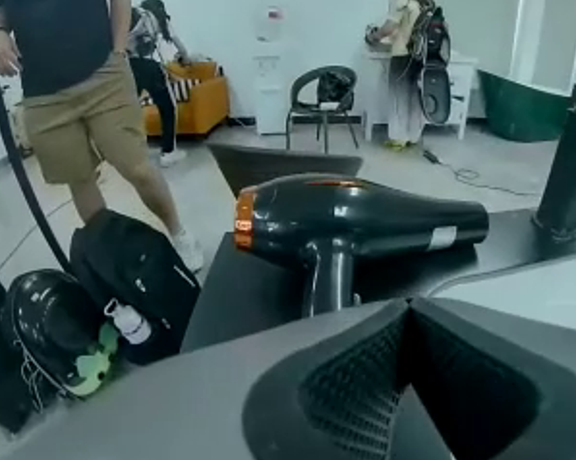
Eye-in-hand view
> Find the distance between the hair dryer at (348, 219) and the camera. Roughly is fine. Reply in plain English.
Approximately 0.2 m.
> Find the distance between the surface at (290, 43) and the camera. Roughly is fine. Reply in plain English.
2.3 m.
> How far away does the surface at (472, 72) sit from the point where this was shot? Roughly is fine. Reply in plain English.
Depth: 1.9 m.
